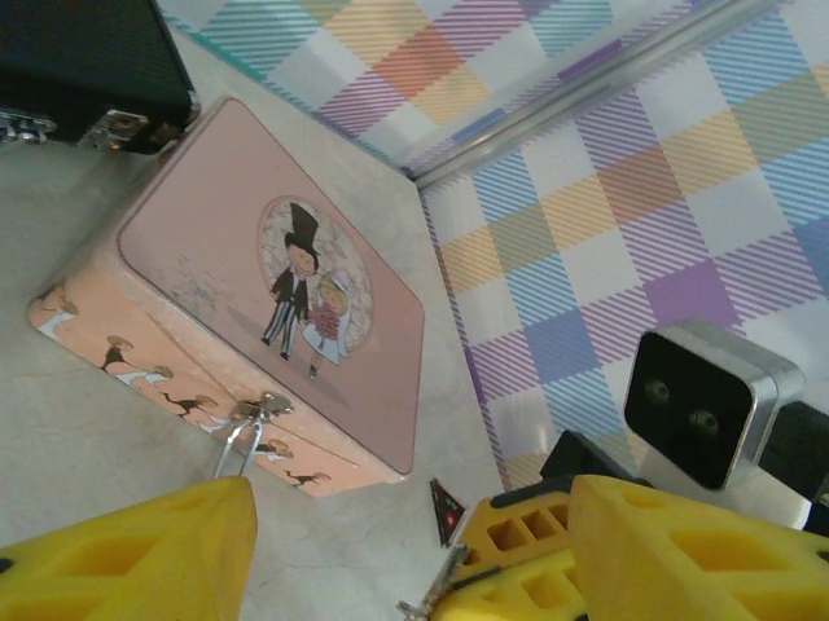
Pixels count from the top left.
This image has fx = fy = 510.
Do your fingertips sit left of the pink box near [231, 290]? True or false?
False
which way sideways does the small metal clasp near [254, 414] need to go in the picture to line up with the gripper?
Right
To place the pink box near [231, 290] at the small metal clasp near [254, 414], would a person move it down or up in the picture?
Down
